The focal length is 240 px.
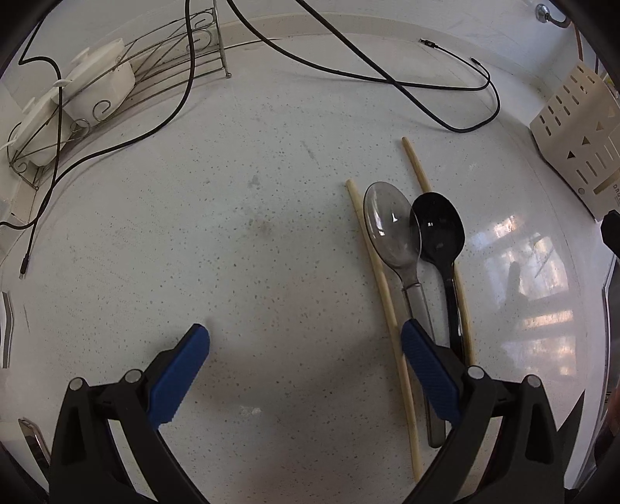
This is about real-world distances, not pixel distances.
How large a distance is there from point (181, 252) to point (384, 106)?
0.633 ft

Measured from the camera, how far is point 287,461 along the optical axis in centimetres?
9.4

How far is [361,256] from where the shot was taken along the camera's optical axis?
12.8cm

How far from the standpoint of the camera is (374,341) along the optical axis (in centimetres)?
11.5

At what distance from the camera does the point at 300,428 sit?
0.101 metres

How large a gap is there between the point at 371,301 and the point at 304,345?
0.136ft

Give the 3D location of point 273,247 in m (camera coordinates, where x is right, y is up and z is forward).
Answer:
(-0.018, 0.007, 0.128)

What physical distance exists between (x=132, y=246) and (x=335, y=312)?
135 millimetres

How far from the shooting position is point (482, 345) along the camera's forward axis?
11.3 cm

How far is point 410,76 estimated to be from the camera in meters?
0.188

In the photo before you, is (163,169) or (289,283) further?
(163,169)

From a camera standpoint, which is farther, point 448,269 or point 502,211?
point 502,211

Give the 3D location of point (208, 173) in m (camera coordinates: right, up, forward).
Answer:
(-0.066, 0.058, 0.142)

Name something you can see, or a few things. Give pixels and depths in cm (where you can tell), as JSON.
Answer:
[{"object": "clear grey spoon", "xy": [393, 229]}, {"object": "wire rack", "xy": [222, 65]}, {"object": "black spoon", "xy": [440, 231], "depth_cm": 12.0}]

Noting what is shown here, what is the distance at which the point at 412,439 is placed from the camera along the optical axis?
0.317ft

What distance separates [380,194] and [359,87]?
13.3cm

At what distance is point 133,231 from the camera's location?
12.9 centimetres
